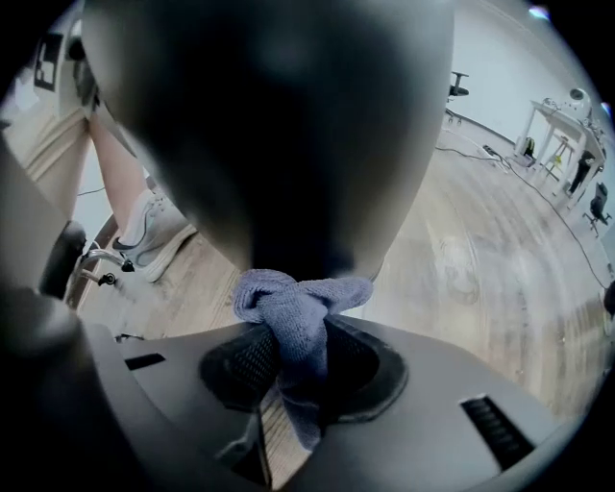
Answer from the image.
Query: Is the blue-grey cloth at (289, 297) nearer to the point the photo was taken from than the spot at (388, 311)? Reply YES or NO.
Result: YES
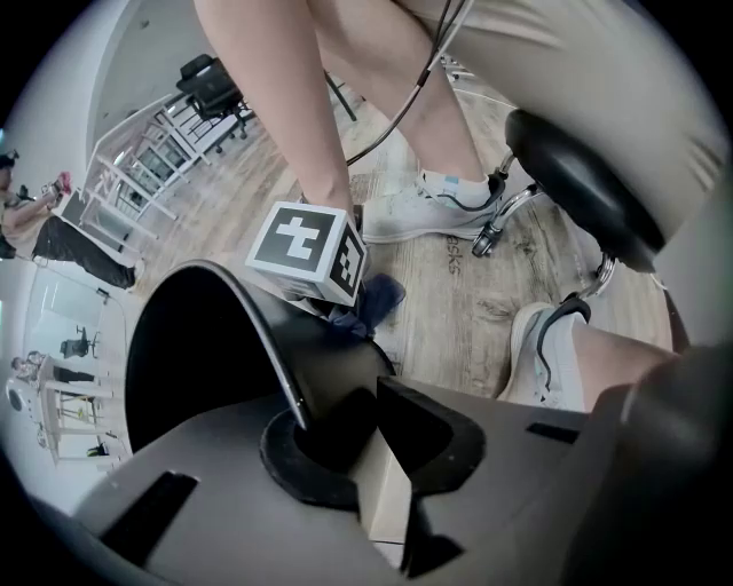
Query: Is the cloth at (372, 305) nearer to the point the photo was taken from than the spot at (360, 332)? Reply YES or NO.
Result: NO
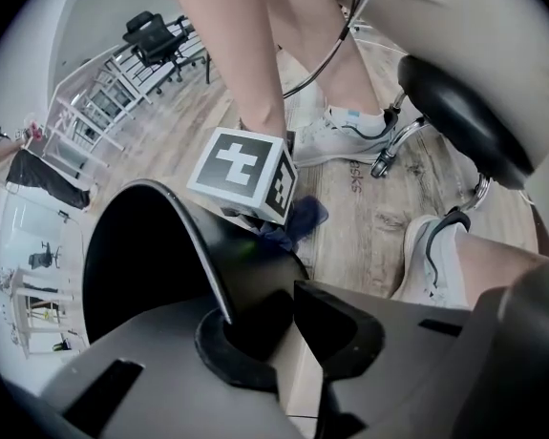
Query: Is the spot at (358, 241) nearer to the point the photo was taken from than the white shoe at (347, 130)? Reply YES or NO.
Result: NO
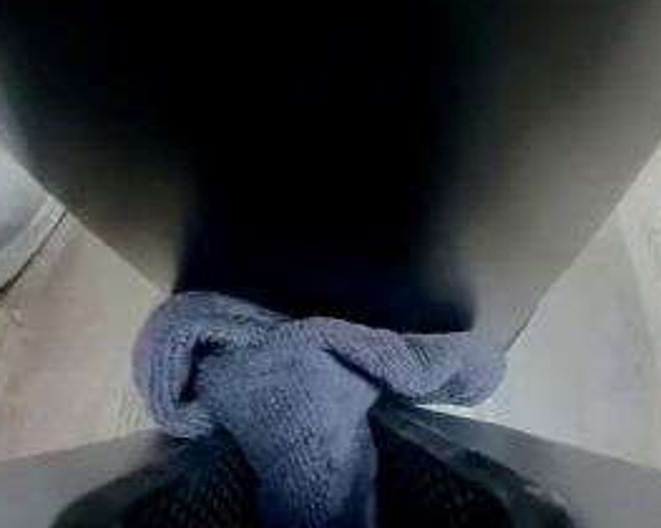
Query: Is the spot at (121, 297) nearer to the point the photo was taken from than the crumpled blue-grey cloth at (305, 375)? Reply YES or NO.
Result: NO
